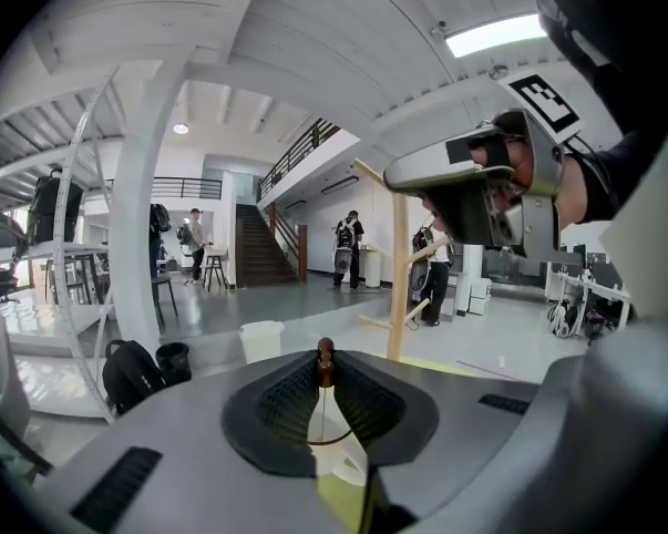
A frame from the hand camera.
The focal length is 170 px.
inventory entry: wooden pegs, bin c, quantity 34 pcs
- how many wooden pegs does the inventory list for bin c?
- the inventory lists 34 pcs of wooden pegs in bin c.
- Find the real distance, not the image one, between the point at (191, 188) and the staircase at (260, 249).
- 4.06 m.
- Work out how far the staircase at (260, 249) is from the camera's viewpoint.
- 3.99 m.
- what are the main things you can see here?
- gripper jaws, a wooden stand with pegs, people, stairs, backpacks, stools, a white bin
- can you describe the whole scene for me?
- it's a big, bright indoor space with white walls, a staircase and a railed upper level. a few people wearing backpacks are standing around in the background, and there's a wooden stand with pegs in the middle. up close, dark gripper jaws are at the bottom and a hand is holding a grey device with a black-and-white marker on it.
